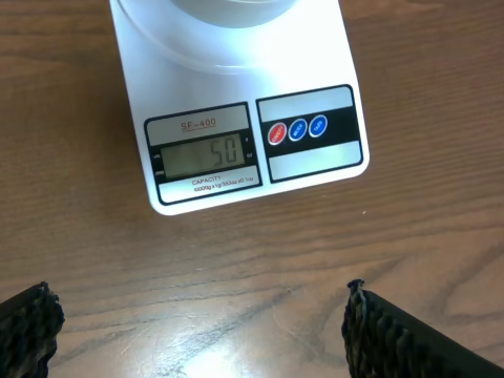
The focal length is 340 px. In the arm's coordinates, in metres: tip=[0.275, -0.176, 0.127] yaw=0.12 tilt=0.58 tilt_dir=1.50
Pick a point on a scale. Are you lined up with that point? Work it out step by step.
Scale: at (243, 89)
Going straight down, the gripper lands at: (179, 262)
Gap right in the image ≈ 0.038 m
Gap up in the image ≈ 0.111 m
Image right, in the arm's axes = (cos(yaw), sin(yaw)) = (cos(0.12), sin(0.12)) = (0.993, 0.120)
Image up, in the arm's axes = (-sin(yaw), cos(yaw)) = (-0.120, 0.993)
Move = gap right × image right + gap up × image up = 0.038 × (0.993, 0.120) + 0.111 × (-0.120, 0.993) = (0.024, 0.115) m
Target = tip + move = (0.275, -0.176) + (0.024, 0.115) = (0.299, -0.061) m
Distance to move = √(0.024² + 0.115²) = 0.117 m
Lined up (within 0.02 m)? 0.117 ≥ 0.02, so no
